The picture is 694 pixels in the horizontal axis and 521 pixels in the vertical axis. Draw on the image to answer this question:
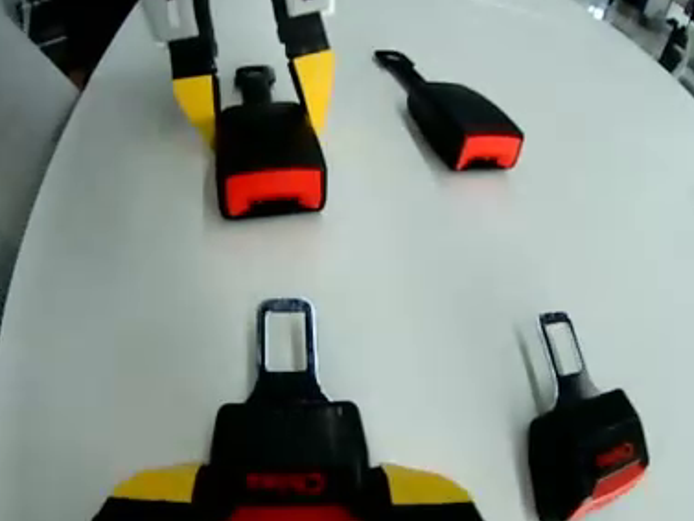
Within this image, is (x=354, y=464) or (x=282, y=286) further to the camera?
(x=282, y=286)

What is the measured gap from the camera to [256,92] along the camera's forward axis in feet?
0.78

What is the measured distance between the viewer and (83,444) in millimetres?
111

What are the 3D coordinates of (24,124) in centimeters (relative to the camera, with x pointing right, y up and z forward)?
(-22.2, 10.7, 19.5)

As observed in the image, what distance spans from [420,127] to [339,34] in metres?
0.17

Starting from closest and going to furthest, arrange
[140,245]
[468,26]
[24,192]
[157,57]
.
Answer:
[140,245] < [24,192] < [157,57] < [468,26]

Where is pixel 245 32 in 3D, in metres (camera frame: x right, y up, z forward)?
(-0.086, 0.223, 0.321)

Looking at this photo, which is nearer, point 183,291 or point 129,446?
point 129,446

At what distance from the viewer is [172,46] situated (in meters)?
0.16

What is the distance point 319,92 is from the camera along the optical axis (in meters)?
0.19

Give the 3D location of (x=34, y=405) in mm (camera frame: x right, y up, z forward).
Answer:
(-127, -59, 114)

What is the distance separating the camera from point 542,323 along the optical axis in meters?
0.15

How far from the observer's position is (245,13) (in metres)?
0.36

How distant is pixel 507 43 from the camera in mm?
396

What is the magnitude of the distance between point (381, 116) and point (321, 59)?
0.07 metres

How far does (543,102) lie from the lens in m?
0.31

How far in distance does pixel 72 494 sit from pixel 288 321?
0.370ft

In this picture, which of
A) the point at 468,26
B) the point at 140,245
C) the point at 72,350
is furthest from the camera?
the point at 468,26

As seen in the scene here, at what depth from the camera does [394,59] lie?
290 millimetres

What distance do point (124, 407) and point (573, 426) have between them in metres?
0.17

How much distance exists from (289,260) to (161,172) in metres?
0.10

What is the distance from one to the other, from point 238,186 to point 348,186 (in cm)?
6.3

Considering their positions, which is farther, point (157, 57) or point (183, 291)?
point (157, 57)
